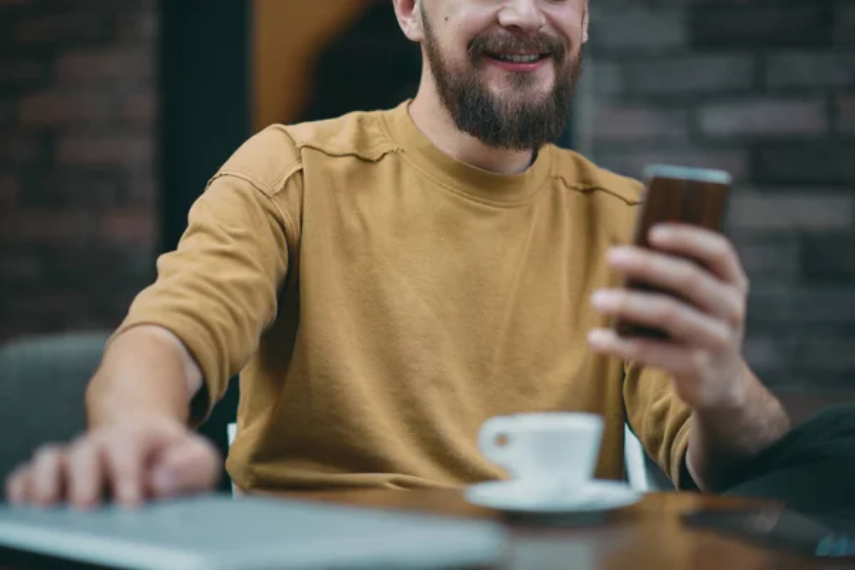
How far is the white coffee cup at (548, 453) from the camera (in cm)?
139.6
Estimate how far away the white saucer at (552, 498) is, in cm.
141.4
